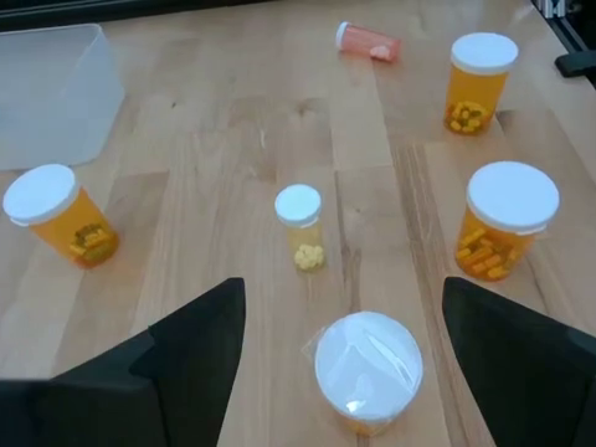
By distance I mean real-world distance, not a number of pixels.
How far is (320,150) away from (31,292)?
0.241 meters

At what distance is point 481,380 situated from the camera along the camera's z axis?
8.6 centimetres

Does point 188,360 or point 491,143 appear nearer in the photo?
point 188,360

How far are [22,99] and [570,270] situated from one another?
53.2 cm

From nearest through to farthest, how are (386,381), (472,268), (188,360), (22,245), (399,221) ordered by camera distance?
(188,360) < (386,381) < (472,268) < (399,221) < (22,245)

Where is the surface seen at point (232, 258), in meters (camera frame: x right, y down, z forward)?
(-0.046, 0.025, 0.284)

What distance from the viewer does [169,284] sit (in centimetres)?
27.8

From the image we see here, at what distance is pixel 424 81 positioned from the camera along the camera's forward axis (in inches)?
14.69

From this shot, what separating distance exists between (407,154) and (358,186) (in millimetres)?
52

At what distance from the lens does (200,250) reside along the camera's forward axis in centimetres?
29.2

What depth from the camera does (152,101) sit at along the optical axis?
409 millimetres

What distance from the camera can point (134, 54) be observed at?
1.533 ft

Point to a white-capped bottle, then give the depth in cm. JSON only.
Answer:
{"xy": [369, 364], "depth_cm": 16.5}

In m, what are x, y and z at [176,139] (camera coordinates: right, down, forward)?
(-0.110, -0.076, 0.368)

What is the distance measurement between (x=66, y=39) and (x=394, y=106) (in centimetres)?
31.2

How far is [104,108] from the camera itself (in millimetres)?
377

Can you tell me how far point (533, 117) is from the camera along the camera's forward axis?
0.329 m

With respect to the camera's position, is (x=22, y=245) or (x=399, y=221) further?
(x=22, y=245)
